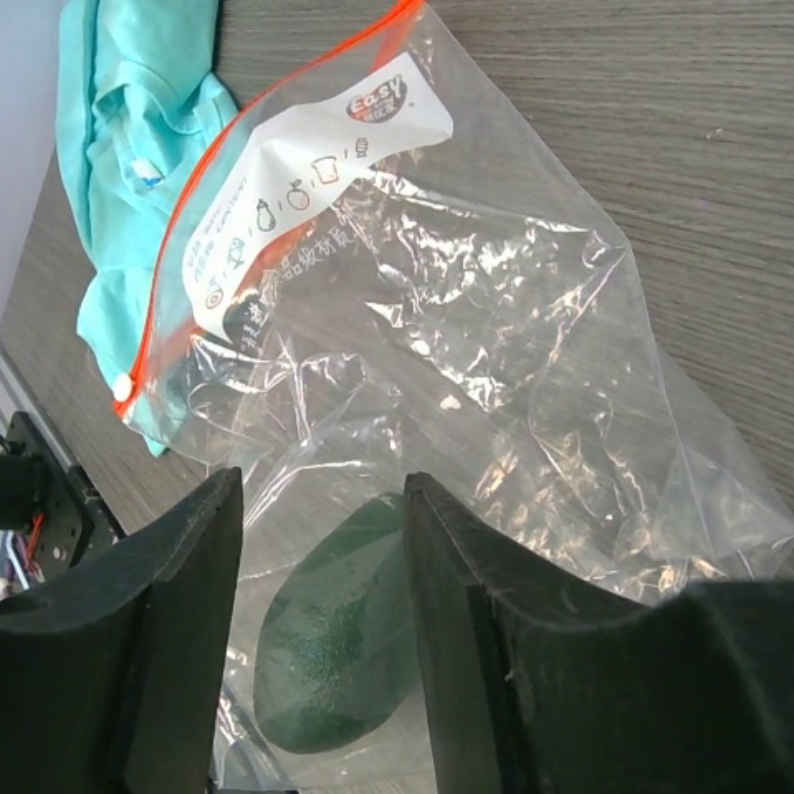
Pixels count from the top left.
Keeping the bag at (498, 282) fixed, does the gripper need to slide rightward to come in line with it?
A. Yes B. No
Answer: A
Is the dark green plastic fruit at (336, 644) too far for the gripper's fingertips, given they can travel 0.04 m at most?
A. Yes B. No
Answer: A
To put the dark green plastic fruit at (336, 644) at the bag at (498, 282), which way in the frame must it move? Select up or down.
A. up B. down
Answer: A
